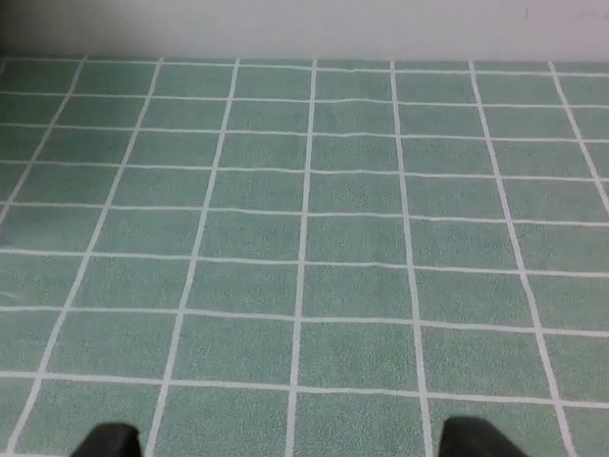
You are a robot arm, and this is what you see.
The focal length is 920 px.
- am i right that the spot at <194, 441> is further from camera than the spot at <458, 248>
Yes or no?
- no
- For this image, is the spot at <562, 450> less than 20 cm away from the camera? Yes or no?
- no
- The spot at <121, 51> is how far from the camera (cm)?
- 60.1 cm
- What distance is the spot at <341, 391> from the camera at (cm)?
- 34.9 cm
